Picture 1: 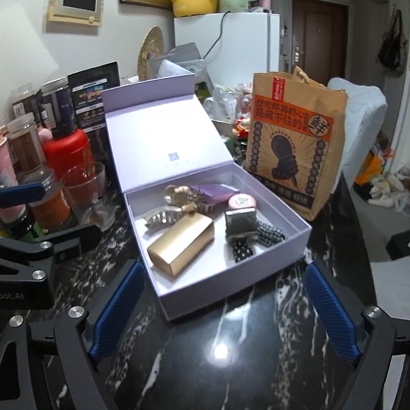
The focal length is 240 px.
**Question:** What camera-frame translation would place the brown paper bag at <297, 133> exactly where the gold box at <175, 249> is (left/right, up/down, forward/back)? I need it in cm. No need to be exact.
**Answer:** left: 18, then down: 17, then back: 4

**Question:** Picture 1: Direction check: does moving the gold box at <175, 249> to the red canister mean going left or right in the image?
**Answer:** left

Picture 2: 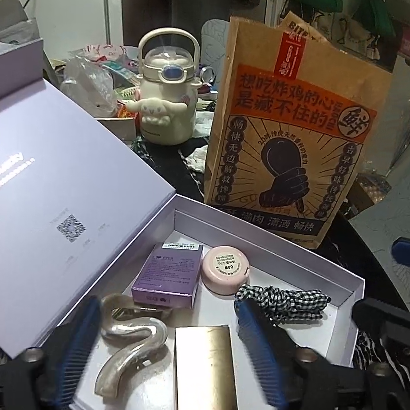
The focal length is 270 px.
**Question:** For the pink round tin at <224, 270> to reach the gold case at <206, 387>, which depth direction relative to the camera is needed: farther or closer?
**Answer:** closer

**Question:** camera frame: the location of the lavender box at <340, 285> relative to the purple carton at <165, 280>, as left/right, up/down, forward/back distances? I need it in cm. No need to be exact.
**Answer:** right: 18, then down: 1, then forward: 1

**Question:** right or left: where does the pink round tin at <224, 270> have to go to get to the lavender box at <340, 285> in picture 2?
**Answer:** right

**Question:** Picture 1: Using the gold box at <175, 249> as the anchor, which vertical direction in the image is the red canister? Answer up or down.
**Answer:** up

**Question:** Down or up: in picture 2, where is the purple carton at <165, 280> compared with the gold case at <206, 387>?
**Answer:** up

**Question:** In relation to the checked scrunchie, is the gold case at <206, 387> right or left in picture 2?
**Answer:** left

